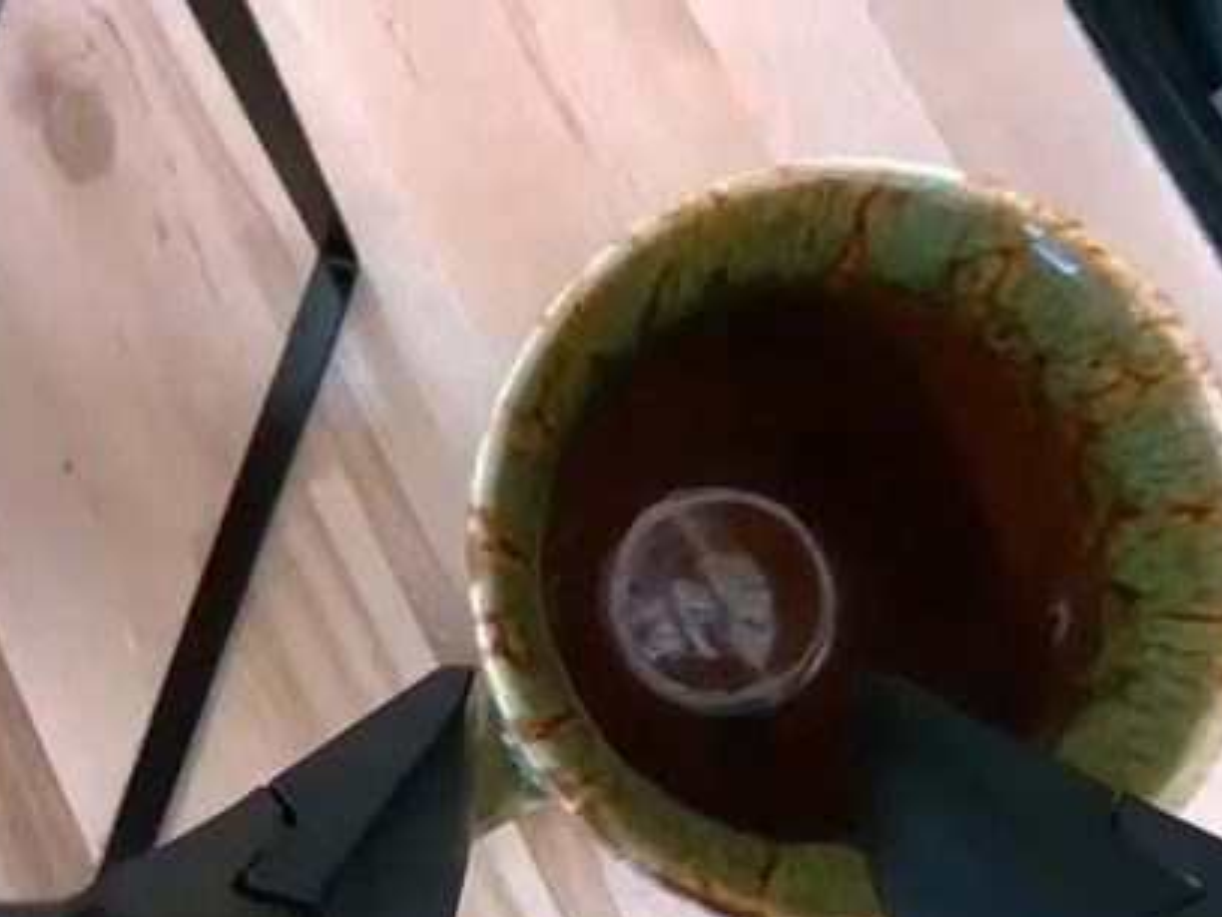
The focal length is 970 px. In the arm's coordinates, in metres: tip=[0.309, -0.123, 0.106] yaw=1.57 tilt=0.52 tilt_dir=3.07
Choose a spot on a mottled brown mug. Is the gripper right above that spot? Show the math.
Mottled brown mug: pixel (906, 226)
Going straight down, the gripper lands at: (614, 717)
Error right in the picture ≈ 0.032 m
Error up in the picture ≈ 0.064 m
Picture right, in the arm's axes = (cos(yaw), sin(yaw)) = (cos(1.57), sin(1.57)) = (0.001, 1.000)
Picture up, in the arm's axes = (-sin(yaw), cos(yaw)) = (-1.000, 0.001)
Move = error right · picture right + error up · picture up = 0.032 · (0.001, 1.000) + 0.064 · (-1.000, 0.001) = (-0.064, 0.032) m
Target = tip + move = (0.309, -0.123) + (-0.064, 0.032) = (0.245, -0.091) m
Length of the move = √((-0.064)² + 0.032²) = 0.072 m
Lined up (within 0.02 m)? 0.072 ≥ 0.02, so no
